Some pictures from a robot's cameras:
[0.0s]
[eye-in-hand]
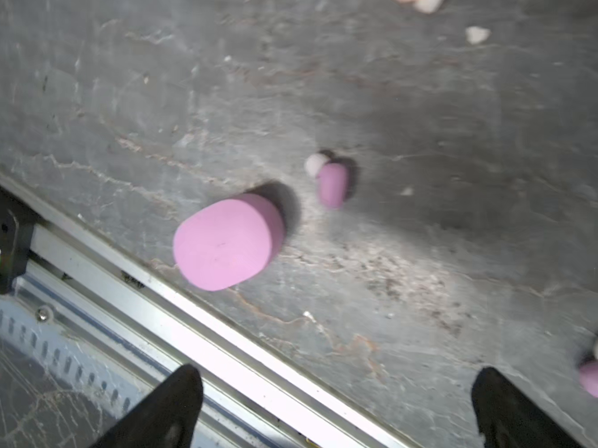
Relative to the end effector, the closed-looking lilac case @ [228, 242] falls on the left.
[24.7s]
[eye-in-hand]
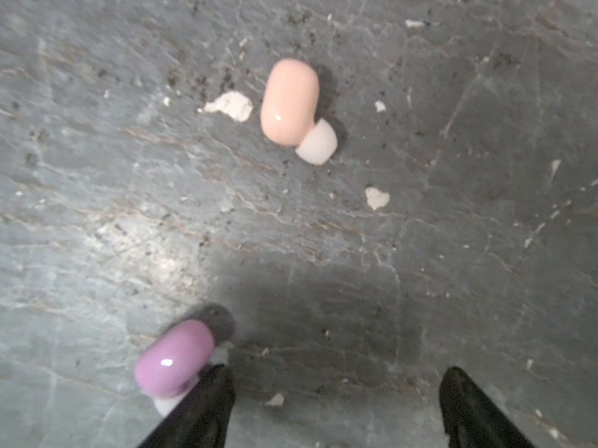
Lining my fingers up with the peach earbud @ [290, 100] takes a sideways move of 12 millimeters to the left.
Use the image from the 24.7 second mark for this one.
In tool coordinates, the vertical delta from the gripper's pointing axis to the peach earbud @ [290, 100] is 76 millimeters up.
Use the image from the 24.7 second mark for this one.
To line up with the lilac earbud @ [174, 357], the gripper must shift left.
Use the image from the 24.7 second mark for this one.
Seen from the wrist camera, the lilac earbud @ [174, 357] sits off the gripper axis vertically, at 14 millimeters up.
